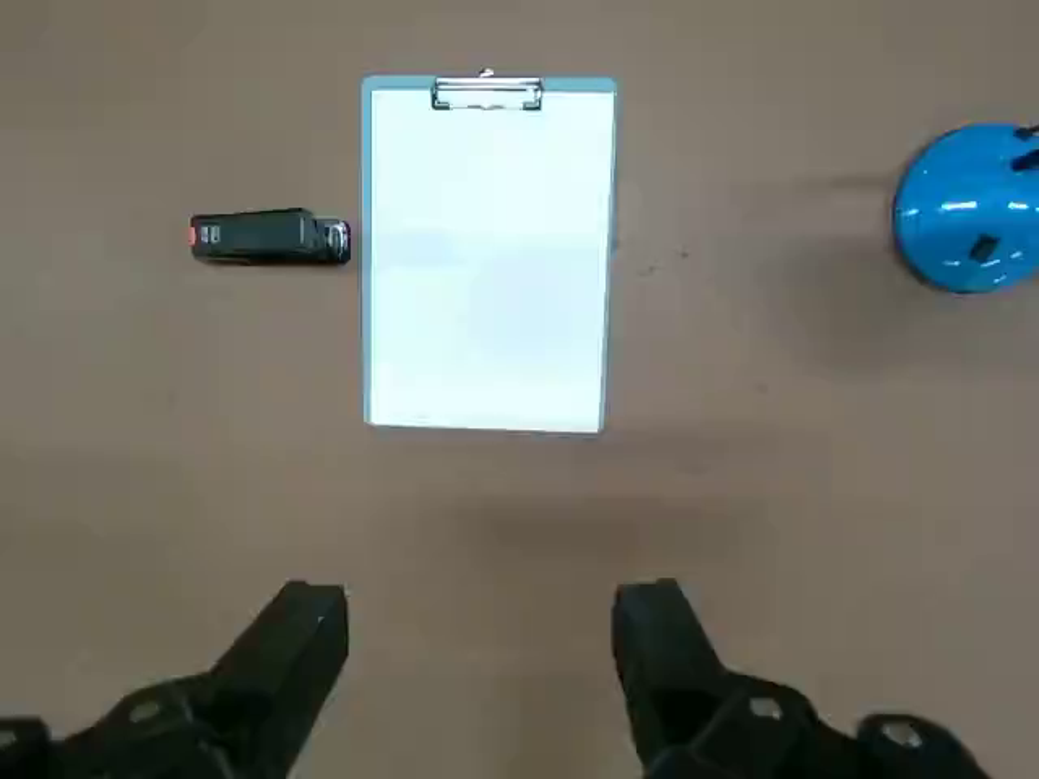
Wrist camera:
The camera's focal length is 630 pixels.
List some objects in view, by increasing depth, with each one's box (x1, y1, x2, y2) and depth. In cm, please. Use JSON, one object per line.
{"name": "blue helmet", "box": [893, 123, 1039, 292], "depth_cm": 50.7}
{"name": "clipboard with white paper", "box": [360, 73, 617, 433], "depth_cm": 55.0}

